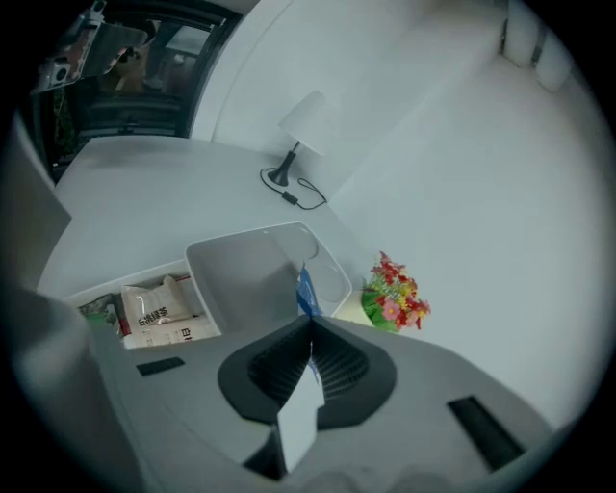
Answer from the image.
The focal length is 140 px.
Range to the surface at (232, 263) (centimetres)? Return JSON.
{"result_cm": 18.9}
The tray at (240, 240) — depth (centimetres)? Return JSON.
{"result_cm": 21.8}
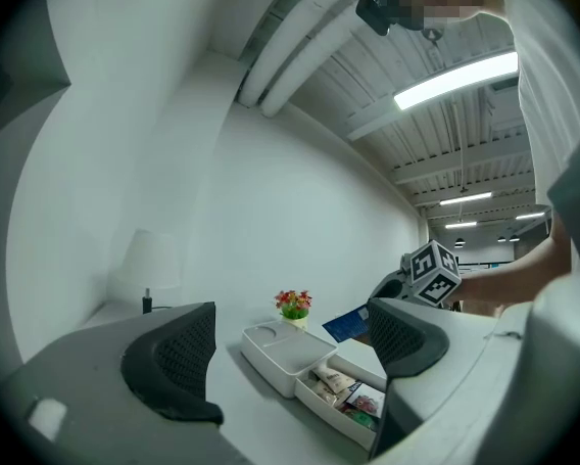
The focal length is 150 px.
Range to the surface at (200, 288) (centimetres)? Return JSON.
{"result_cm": 92.3}
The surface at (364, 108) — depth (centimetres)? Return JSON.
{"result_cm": 151.1}
